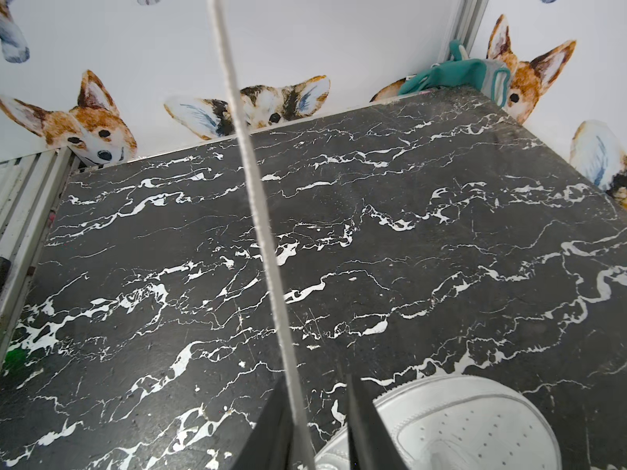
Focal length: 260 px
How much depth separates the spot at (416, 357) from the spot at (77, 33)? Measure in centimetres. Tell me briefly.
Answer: Roughly 12.8 cm.
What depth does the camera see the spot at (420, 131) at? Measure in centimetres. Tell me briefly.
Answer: Approximately 42.4 cm.
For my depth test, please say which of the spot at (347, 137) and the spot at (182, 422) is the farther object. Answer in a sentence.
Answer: The spot at (347, 137) is the more distant one.
